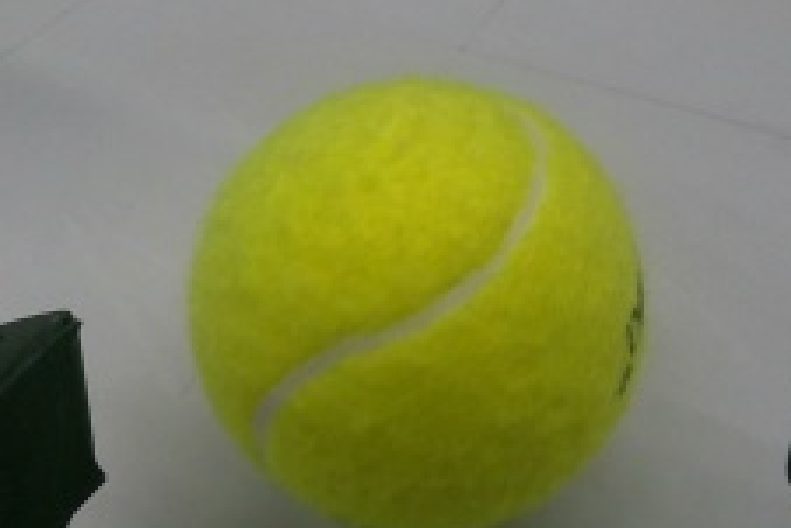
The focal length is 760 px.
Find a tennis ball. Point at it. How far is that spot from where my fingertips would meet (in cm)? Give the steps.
Where the fingertips would meet: at (436, 365), depth ≈ 11.2 cm
Tennis ball: at (418, 295), depth ≈ 8.3 cm
Ahead = object depth - fingertip depth = 8.3 - 11.2 = -2.9 cm
Right of the fingertips ≈ -0.4 cm
Down from the fingertips ≈ -0.9 cm
Distance = sqrt(ahead^2 + right^2 + down^2) = sqrt((-2.9)^2 + (-0.4)^2 + (-0.9)^2) = 3.1 cm
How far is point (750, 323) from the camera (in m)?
0.156
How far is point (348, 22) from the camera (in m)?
0.230
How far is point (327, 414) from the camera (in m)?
0.088
